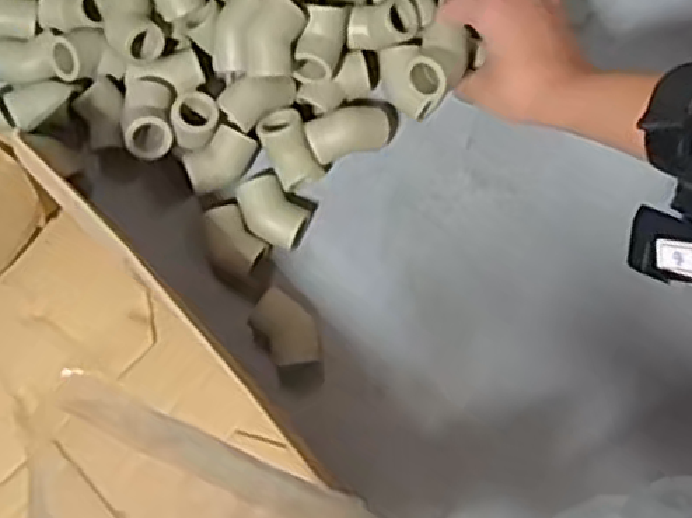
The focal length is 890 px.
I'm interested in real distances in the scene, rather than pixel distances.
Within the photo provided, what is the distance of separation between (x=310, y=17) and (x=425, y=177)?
0.404 ft

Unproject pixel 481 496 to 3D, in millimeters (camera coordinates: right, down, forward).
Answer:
(77, 134, 528)

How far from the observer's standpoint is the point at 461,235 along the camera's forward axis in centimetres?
56.0

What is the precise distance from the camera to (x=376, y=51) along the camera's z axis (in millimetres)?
551

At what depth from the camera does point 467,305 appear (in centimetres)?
55.6

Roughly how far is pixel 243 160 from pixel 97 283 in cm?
11.6

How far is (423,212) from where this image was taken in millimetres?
561

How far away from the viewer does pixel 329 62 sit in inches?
20.72

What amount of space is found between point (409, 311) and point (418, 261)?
32 millimetres

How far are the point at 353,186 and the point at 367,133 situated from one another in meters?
0.04

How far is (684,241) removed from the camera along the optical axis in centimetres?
38.3

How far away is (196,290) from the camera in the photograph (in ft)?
1.80

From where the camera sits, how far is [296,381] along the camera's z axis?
21.26 inches

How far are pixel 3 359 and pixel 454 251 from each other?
0.929 feet

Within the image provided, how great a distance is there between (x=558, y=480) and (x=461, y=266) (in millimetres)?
135

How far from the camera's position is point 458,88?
20.05 inches

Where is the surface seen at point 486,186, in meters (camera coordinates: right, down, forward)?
(0.088, -0.046, 0.562)

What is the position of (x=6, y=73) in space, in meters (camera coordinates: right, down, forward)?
(-0.218, -0.119, 0.557)
